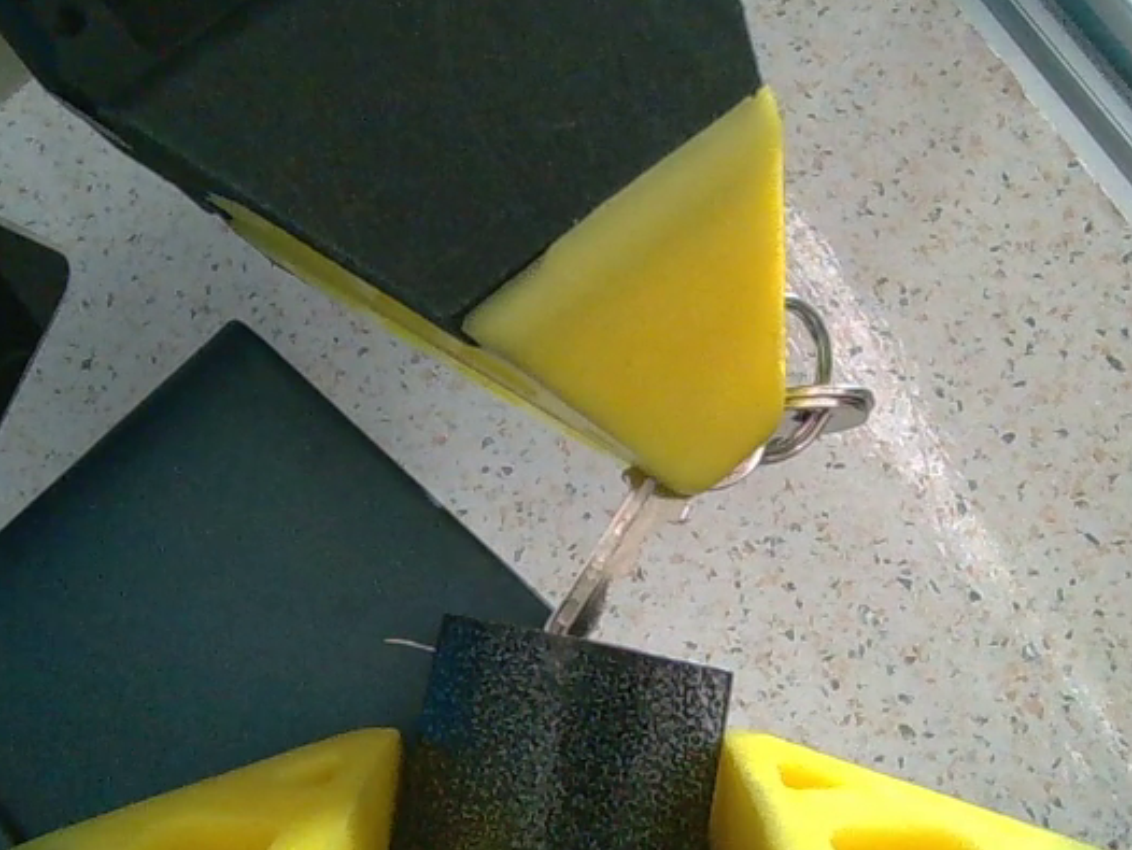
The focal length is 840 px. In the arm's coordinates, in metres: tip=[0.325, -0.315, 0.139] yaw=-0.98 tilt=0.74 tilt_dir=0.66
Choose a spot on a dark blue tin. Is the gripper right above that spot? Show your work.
Dark blue tin: at (160, 607)
Spot straight below the gripper: (555, 782)
Error right in the picture ≈ -0.049 m
Error up in the picture ≈ 0.020 m
Picture right, in the arm's axes = (cos(yaw), sin(yaw)) = (cos(-0.98), sin(-0.98)) = (0.557, -0.830)
Picture up, in the arm's axes = (-sin(yaw), cos(yaw)) = (0.830, 0.557)
Move = error right · picture right + error up · picture up = -0.049 · (0.557, -0.830) + 0.020 · (0.830, 0.557) = (-0.011, 0.052) m
Goal = tip + move = (0.325, -0.315) + (-0.011, 0.052) = (0.314, -0.263) m
Distance to move = √((-0.011)² + 0.052²) = 0.053 m
Lined up (within 0.02 m)? 0.053 ≥ 0.02, so no
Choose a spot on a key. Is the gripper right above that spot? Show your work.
Key: at (607, 569)
Spot straight below the gripper: (555, 782)
Error right in the picture ≈ 0.006 m
Error up in the picture ≈ 0.024 m
Picture right, in the arm's axes = (cos(yaw), sin(yaw)) = (cos(-0.98), sin(-0.98)) = (0.557, -0.830)
Picture up, in the arm's axes = (-sin(yaw), cos(yaw)) = (0.830, 0.557)
Move = error right · picture right + error up · picture up = 0.006 · (0.557, -0.830) + 0.024 · (0.830, 0.557) = (0.023, 0.008) m
Goal = tip + move = (0.325, -0.315) + (0.023, 0.008) = (0.348, -0.307) m
Distance to move = √(0.023² + 0.008²) = 0.024 m
Lined up (within 0.02 m)? 0.024 ≥ 0.02, so no
